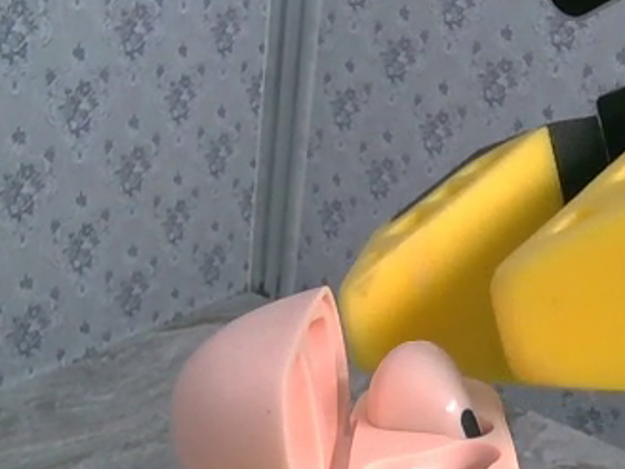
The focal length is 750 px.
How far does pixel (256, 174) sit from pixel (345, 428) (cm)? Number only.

81.6

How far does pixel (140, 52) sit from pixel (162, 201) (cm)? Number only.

15.1

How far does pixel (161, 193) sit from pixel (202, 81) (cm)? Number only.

12.2

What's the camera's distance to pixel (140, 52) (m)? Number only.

0.722

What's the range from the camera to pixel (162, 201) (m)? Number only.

0.796

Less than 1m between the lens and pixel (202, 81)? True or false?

True

